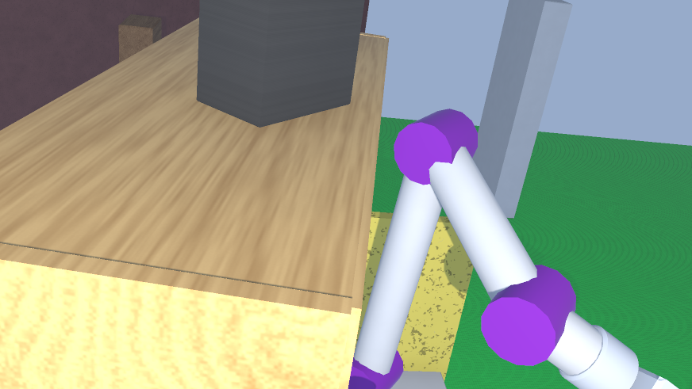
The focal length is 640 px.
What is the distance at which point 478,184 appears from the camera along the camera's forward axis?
2.227ft

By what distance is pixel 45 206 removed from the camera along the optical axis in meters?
0.25

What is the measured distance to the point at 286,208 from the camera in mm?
279

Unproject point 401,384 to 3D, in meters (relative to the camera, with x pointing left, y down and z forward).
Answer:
(-0.093, 0.323, 1.077)

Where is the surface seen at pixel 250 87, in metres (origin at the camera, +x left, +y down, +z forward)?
(0.054, -0.061, 0.361)

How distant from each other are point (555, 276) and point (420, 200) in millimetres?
181

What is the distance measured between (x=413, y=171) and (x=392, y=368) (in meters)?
0.32

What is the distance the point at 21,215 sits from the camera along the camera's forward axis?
9.66 inches

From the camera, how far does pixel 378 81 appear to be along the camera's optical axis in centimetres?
49.4

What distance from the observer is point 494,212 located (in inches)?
25.96

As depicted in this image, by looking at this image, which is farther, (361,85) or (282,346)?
(361,85)

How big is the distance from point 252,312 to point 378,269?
0.60 meters

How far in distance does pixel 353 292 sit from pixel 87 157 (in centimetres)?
15.4

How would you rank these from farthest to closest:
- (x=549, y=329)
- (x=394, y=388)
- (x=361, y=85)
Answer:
1. (x=394, y=388)
2. (x=549, y=329)
3. (x=361, y=85)

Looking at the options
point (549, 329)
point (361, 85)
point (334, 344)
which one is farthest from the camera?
point (549, 329)

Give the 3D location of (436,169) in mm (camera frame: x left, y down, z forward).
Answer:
(-99, -28, 699)

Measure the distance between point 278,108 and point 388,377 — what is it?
600 mm

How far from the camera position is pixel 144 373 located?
233 mm

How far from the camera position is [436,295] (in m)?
1.04

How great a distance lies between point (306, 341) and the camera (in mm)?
221

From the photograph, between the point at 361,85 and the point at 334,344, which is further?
the point at 361,85

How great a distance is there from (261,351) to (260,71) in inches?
7.06

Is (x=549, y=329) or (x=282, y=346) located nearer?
(x=282, y=346)
